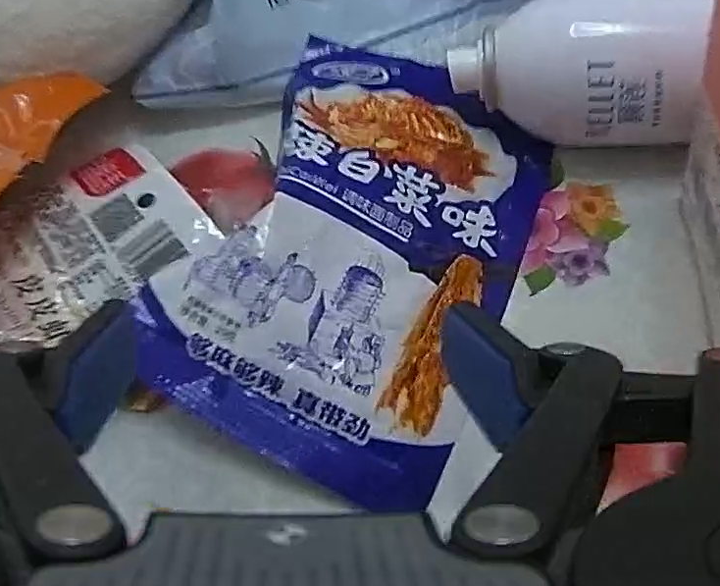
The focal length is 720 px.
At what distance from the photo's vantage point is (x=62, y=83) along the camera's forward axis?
0.278 meters

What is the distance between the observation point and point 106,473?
233 mm

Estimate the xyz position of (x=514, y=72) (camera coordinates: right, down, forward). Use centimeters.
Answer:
(5.7, -7.8, 25.1)

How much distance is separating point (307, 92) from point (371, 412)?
134mm

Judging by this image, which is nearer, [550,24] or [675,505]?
[675,505]

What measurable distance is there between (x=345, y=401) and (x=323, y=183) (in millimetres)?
74

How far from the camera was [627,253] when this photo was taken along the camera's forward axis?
0.821 ft

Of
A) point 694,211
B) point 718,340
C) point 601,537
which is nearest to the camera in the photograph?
point 601,537

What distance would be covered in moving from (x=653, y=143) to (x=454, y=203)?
0.262 ft

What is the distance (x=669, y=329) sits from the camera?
0.232m

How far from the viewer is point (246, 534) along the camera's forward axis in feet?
0.197

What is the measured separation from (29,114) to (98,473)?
0.477 feet

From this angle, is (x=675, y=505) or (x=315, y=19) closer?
(x=675, y=505)

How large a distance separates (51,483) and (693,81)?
0.771 feet

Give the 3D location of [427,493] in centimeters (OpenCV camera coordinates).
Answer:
(2.1, 6.2, 21.6)

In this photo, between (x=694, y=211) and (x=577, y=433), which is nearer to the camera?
(x=577, y=433)

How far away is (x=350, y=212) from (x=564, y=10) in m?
0.107

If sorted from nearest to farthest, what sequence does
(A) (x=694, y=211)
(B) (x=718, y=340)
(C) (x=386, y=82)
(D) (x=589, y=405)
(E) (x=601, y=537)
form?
(E) (x=601, y=537) < (D) (x=589, y=405) < (B) (x=718, y=340) < (A) (x=694, y=211) < (C) (x=386, y=82)

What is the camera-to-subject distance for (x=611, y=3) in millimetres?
239

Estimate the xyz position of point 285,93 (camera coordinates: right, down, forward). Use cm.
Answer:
(-3.0, -8.2, 29.2)

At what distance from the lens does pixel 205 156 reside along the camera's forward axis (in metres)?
0.302

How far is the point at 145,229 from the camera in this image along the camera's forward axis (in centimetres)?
26.9

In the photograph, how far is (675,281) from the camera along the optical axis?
241mm
